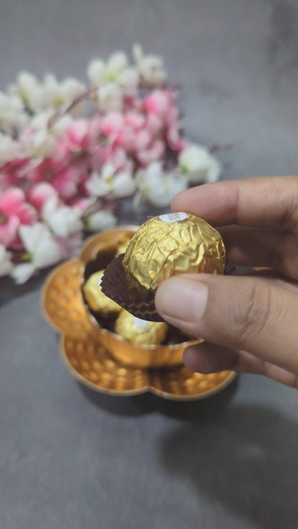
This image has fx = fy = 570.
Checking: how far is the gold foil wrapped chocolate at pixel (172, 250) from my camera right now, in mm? 178 millimetres
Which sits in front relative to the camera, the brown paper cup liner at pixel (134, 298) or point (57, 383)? the brown paper cup liner at pixel (134, 298)
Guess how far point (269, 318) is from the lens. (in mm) 162 millimetres
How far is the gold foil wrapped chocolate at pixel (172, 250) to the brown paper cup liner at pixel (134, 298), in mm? 22 millimetres
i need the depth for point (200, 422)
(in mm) 234 millimetres
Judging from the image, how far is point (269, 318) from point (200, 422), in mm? 88 millimetres
